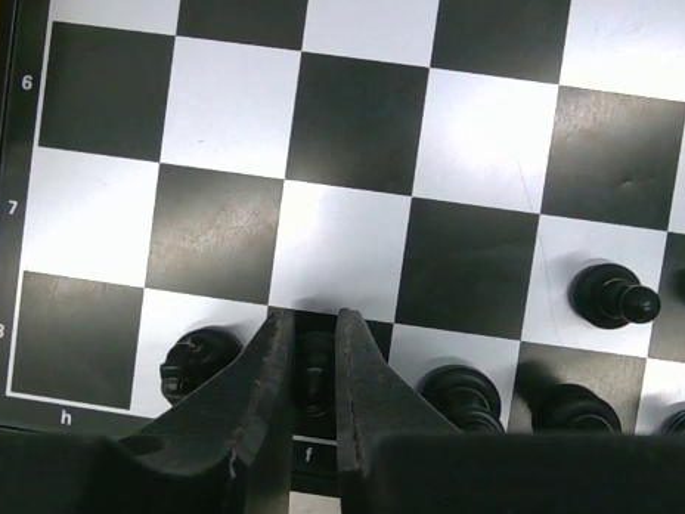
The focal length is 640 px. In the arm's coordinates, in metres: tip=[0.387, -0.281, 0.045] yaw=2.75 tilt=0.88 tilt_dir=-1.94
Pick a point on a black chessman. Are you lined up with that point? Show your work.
Black chessman: at (315, 375)
Where the gripper would land if lowered vertically: (319, 318)
Error right in the picture ≈ 0.001 m
Error up in the picture ≈ -0.012 m
Picture right, in the arm's axes = (cos(yaw), sin(yaw)) = (cos(2.75), sin(2.75)) = (-0.924, 0.382)
Picture up, in the arm's axes = (-sin(yaw), cos(yaw)) = (-0.382, -0.924)
Move = error right × picture right + error up × picture up = 0.001 × (-0.924, 0.382) + (-0.012) × (-0.382, -0.924) = (0.004, 0.011) m
New position = tip + move = (0.387, -0.281) + (0.004, 0.011) = (0.391, -0.270) m
Length of the move = √(0.004² + 0.011²) = 0.012 m
Lined up (within 0.02 m)? 0.012 < 0.02, so yes
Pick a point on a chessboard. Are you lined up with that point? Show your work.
Chessboard: at (484, 161)
Where the gripper would land if lowered vertically: (319, 318)
Error right in the picture ≈ 0.040 m
Error up in the picture ≈ 0.038 m
Picture right, in the arm's axes = (cos(yaw), sin(yaw)) = (cos(2.75), sin(2.75)) = (-0.924, 0.382)
Picture up, in the arm's axes = (-sin(yaw), cos(yaw)) = (-0.382, -0.924)
Move = error right × picture right + error up × picture up = 0.040 × (-0.924, 0.382) + 0.038 × (-0.382, -0.924) = (-0.051, -0.020) m
New position = tip + move = (0.387, -0.281) + (-0.051, -0.020) = (0.336, -0.301) m
Length of the move = √((-0.051)² + (-0.020)²) = 0.055 m
Lined up (within 0.02 m)? 0.055 ≥ 0.02, so no
